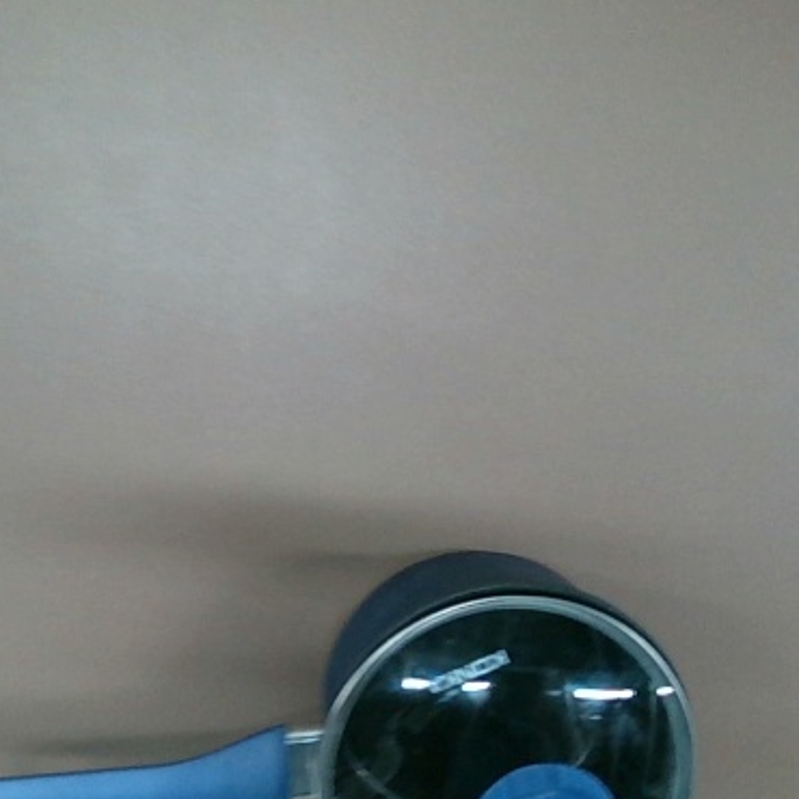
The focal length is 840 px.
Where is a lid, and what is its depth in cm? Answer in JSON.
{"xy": [536, 705], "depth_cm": 34.6}
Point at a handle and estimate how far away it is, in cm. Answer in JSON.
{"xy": [238, 780], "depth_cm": 36.8}
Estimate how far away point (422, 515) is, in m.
0.433
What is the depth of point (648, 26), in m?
0.391
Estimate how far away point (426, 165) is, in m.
0.399
